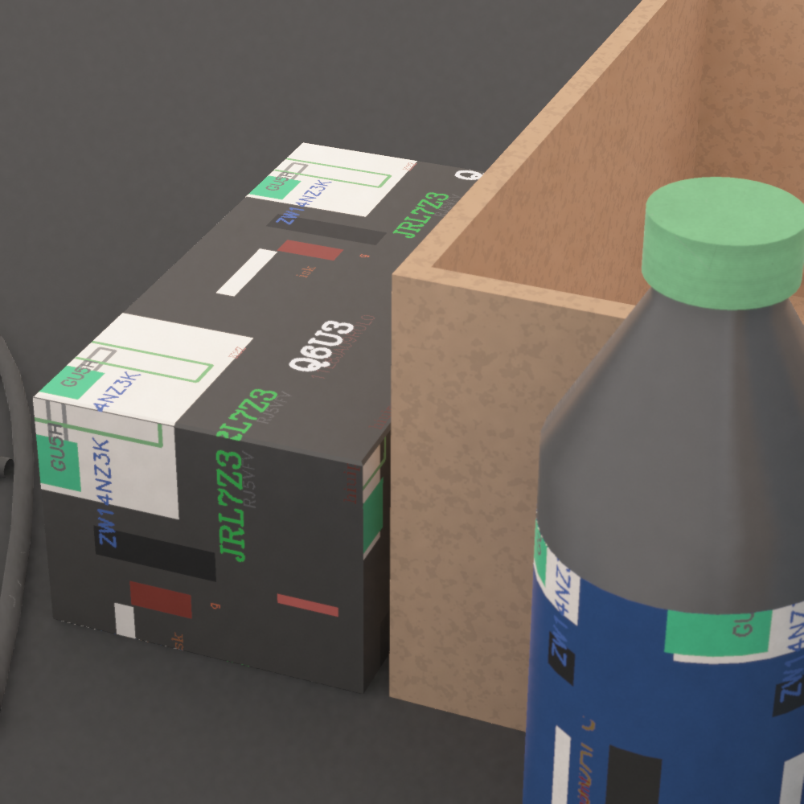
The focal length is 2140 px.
viewer distance to the bottle at x=678, y=525:
40 cm
the point at x=382, y=557 observed depth:
54 cm
foreground pick, the box at x=247, y=429 vs the point at x=526, y=27:
the box at x=247, y=429
closer to viewer the point at x=531, y=116 vs the point at x=525, y=689:
the point at x=525, y=689
lens-to-point at x=526, y=599 distance:
51 cm
the point at x=279, y=599 distance to camera:
54 cm
straight-line distance the bottle at x=678, y=525 to the box at x=247, y=429:
16 cm
